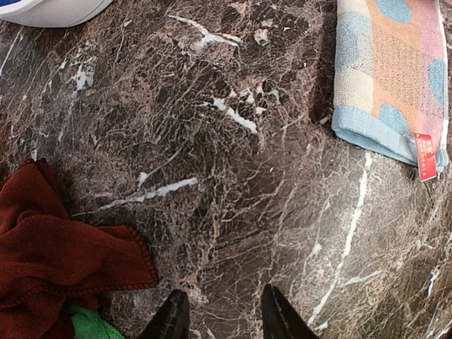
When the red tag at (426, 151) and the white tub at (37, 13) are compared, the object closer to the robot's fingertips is the red tag.
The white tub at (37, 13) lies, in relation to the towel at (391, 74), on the left side of it in the image.
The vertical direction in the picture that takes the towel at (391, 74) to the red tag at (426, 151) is down.
